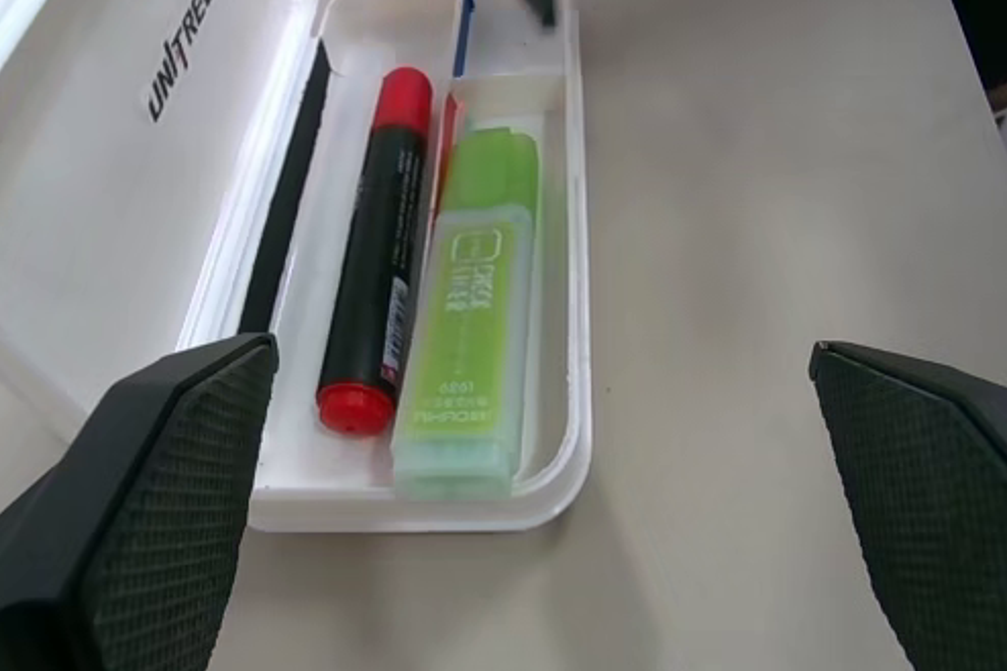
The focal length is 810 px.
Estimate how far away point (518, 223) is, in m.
0.207
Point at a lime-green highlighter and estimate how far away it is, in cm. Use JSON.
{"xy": [459, 421], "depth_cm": 16.7}
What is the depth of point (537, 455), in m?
0.182
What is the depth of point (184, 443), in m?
0.074
